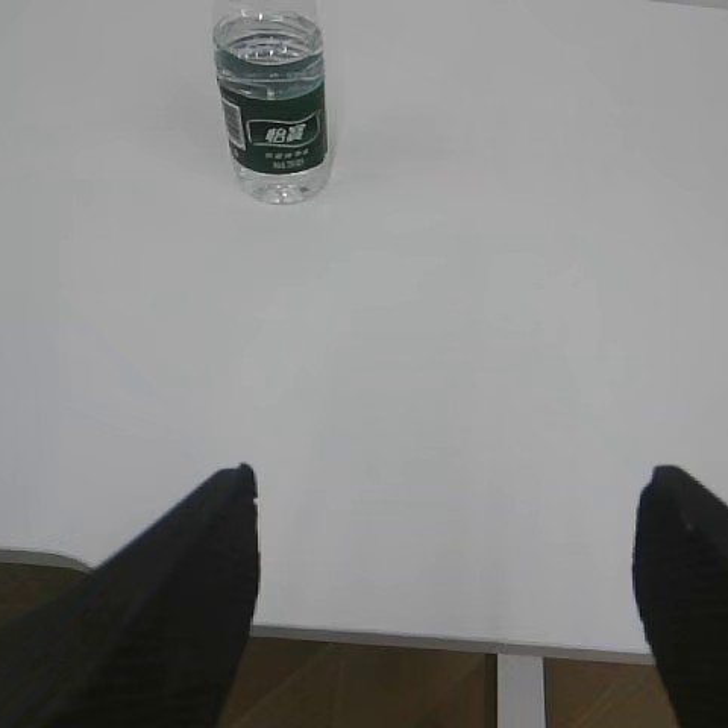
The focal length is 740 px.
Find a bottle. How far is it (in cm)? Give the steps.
Position in the image: (267, 41)
Endpoints: (221, 104), (323, 97)
Apparent size = sqrt((323 - 221)^2 + (104 - 97)^2) = 102 px
True size ≈ 5.9 cm
Distance from the camera = focal length * true size / apparent size = 740 * 5.9 / 102 = 42.8 cm
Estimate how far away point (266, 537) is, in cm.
35.1
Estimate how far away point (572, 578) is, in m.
0.353
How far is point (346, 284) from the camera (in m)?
0.455
